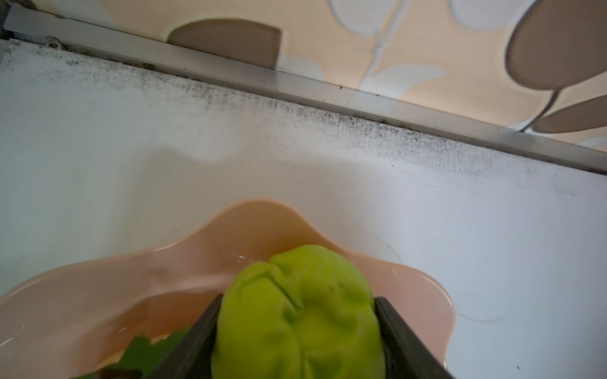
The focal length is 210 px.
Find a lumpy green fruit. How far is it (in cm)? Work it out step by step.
Location: (298, 325)
Endpoints: (219, 312), (374, 312)
Apparent size = 374 − 219 = 155 px
Real size ≈ 5.6 cm
Distance from the camera = focal length × real size ÷ apparent size = 210 × 5.6 ÷ 155 = 7.6 cm
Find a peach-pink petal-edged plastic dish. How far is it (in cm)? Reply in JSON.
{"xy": [72, 316], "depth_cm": 8.9}
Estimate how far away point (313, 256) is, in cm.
8.3
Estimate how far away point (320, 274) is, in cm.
7.8
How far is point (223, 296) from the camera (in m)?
0.089
